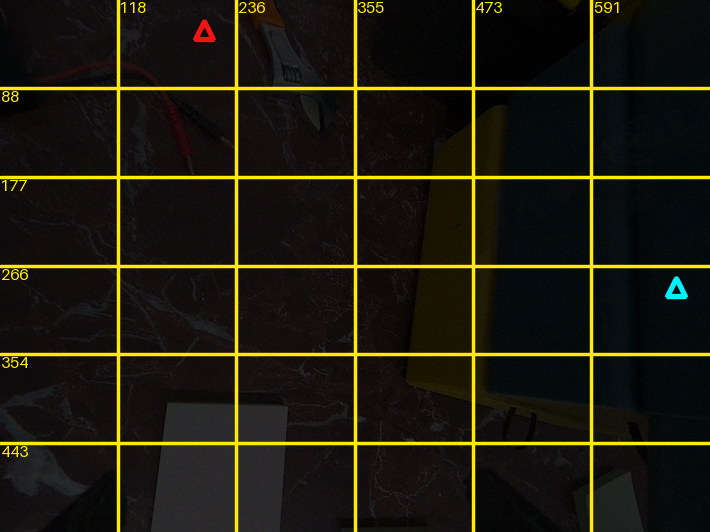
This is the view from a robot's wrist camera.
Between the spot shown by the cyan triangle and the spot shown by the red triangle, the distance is 31.4 centimetres.
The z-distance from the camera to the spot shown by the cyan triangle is 17.0 centimetres.
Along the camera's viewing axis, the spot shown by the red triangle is 26.0 centimetres out.
